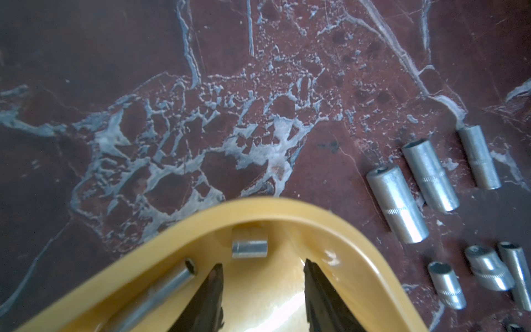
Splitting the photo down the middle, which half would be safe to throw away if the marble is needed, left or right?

right

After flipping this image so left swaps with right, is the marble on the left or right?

right

